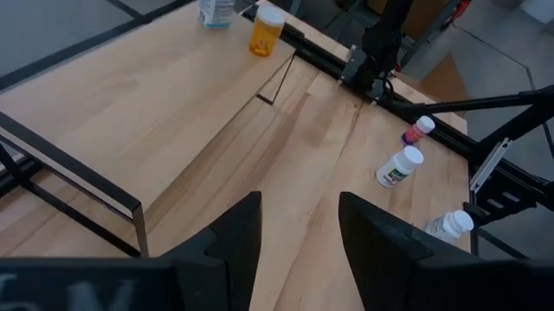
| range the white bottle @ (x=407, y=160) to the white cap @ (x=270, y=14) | 36 centimetres. |
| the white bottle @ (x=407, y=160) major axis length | 10 centimetres. |
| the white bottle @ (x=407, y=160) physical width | 5 centimetres. |
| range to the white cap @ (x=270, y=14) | 42 centimetres. |
